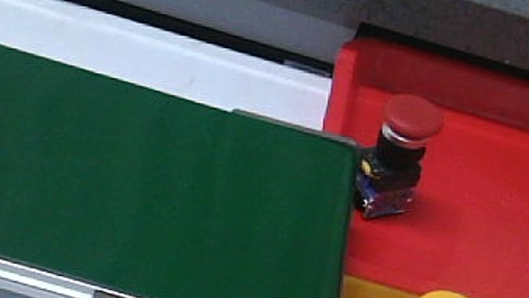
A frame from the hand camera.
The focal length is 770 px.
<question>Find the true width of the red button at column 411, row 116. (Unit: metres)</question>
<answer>0.035 m</answer>
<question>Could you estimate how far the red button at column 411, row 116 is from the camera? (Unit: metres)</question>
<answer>0.461 m</answer>
